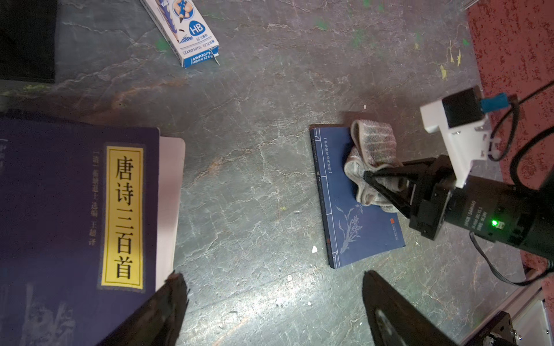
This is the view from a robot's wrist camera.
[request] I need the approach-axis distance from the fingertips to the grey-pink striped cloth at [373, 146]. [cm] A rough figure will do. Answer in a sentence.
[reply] The remaining forward travel before the fingers are even with the grey-pink striped cloth at [373, 146] is 20 cm.
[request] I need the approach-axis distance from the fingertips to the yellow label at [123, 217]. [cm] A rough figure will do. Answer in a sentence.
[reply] The remaining forward travel before the fingers are even with the yellow label at [123, 217] is 4 cm.
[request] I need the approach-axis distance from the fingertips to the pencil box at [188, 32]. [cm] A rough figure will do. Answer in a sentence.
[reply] The remaining forward travel before the fingers are even with the pencil box at [188, 32] is 20 cm.
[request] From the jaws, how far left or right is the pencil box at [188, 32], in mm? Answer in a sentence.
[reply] Taken left-right from the claw, the pencil box at [188, 32] is located 98 mm to the left.
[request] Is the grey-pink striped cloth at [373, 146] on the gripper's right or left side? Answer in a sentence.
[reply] Relative to my fingers, the grey-pink striped cloth at [373, 146] is on my right.
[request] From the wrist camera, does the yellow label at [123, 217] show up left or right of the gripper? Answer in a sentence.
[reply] Aligning the TCP with the yellow label at [123, 217] requires a shift to the left.
